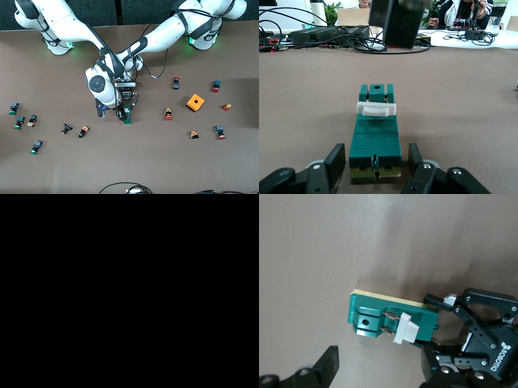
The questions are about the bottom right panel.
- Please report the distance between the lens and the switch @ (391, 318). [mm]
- 214 mm
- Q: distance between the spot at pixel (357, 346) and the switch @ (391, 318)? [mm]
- 102 mm
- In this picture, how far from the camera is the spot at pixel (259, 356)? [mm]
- 307 mm
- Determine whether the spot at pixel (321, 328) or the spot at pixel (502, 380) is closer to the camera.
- The spot at pixel (502, 380)
